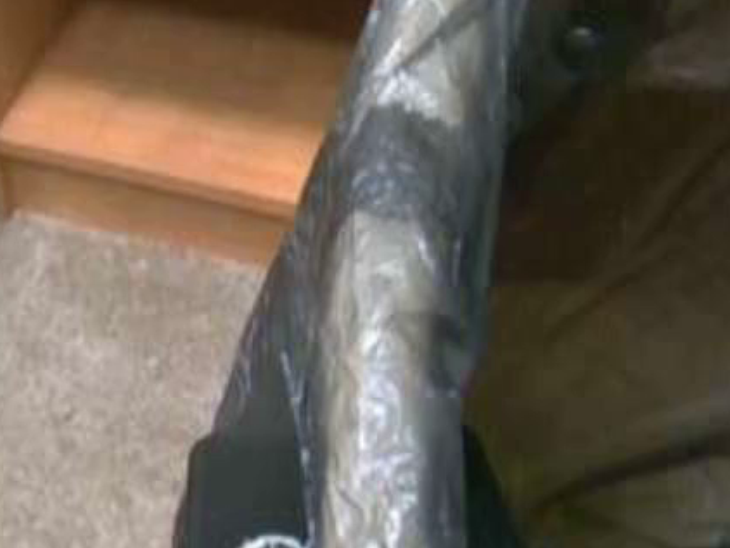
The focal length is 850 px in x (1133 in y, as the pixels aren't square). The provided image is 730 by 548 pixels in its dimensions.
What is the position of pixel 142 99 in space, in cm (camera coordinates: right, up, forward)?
(-19.4, 11.5, 73.1)

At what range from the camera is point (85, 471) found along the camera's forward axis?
0.584 m

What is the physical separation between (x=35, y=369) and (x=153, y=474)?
0.124 metres

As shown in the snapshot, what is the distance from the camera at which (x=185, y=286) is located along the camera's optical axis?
2.307 ft

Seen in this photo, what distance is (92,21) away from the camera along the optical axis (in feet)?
2.587

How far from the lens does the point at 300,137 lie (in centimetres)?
72.4

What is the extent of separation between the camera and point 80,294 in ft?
2.232

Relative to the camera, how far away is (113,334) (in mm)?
660

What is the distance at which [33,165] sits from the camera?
2.290 ft

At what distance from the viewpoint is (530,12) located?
142mm

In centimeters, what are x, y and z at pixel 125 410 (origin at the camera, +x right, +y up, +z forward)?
(-18.2, -7.7, 62.0)

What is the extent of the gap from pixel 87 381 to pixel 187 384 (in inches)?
3.11

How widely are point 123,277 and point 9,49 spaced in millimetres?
174

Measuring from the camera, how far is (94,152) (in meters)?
0.686

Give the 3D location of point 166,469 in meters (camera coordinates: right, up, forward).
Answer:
(-0.144, -0.106, 0.596)
